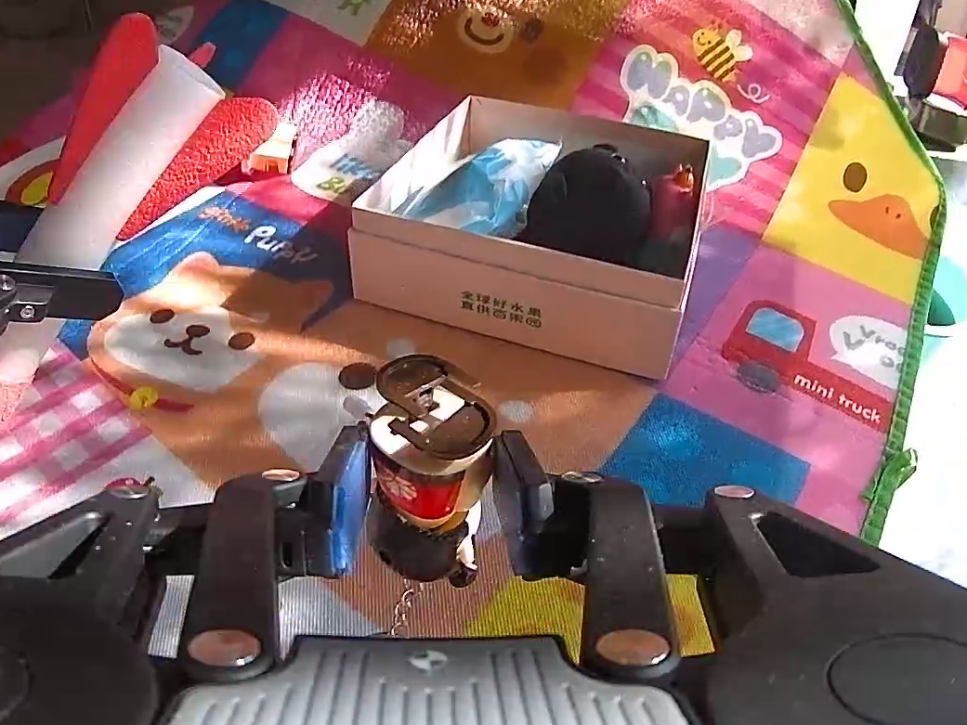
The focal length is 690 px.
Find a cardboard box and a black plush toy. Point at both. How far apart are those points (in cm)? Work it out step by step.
Cardboard box: pixel (606, 314), depth ≈ 36.7 cm
Black plush toy: pixel (591, 205), depth ≈ 42.0 cm
Gap across the image ≈ 6.5 cm
Depth gap = 42.0 − 36.7 = 5.3 cm
Distance = √(gap across the image² + depth gap²) = √(6.5² + 5.3²) = 8.4 cm
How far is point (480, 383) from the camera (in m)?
0.381
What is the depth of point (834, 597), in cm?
5.8
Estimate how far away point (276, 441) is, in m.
0.349
